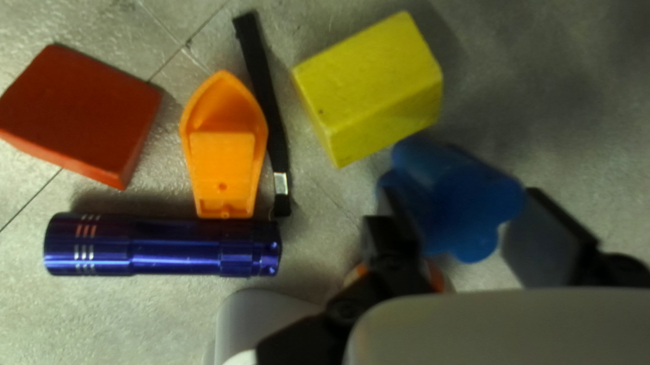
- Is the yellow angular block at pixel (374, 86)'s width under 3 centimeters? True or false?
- false
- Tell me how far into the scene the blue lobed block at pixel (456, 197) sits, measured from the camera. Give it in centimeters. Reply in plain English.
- Roughly 14 centimeters from the viewpoint.
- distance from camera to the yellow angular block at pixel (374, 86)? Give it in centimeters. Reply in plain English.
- The yellow angular block at pixel (374, 86) sits about 12 centimeters away.
